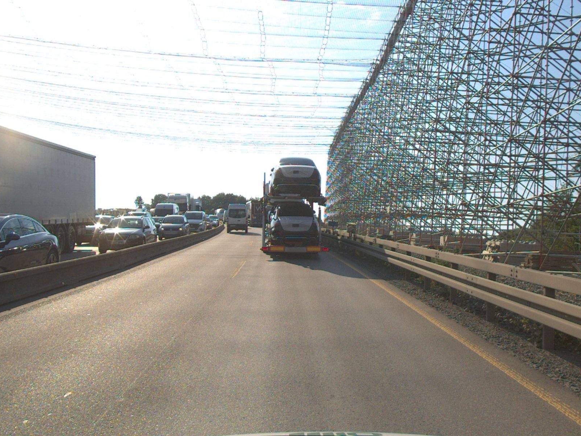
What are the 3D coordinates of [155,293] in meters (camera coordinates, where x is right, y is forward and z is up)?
(-2.68, 11.71, -1.43)

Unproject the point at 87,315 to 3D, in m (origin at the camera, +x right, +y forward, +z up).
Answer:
(-3.12, 9.09, -1.43)

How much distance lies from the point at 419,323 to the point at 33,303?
658 centimetres

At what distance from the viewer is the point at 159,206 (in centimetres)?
5661

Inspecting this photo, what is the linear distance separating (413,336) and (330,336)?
1.11m

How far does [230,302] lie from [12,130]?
38.2 ft

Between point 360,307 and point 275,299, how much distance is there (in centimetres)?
177

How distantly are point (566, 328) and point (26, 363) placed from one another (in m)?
5.66

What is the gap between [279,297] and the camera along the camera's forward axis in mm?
11441

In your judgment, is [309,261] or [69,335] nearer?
[69,335]

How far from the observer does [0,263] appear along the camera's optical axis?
11174 millimetres

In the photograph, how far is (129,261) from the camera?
1822cm

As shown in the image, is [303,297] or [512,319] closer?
[512,319]

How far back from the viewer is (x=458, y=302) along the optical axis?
10.8 meters

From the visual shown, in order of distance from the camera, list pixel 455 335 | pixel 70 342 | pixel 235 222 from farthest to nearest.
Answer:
1. pixel 235 222
2. pixel 455 335
3. pixel 70 342

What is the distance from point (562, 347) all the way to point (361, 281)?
7.63 metres

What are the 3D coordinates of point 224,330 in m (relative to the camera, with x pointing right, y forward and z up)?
(-0.89, 7.96, -1.44)

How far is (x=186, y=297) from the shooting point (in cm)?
1128

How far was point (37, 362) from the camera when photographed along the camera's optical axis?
6.23 metres

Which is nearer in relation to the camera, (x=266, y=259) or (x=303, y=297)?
(x=303, y=297)

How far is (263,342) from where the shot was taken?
723 cm

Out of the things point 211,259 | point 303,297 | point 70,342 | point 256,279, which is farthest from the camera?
point 211,259

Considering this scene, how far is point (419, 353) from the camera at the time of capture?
684cm
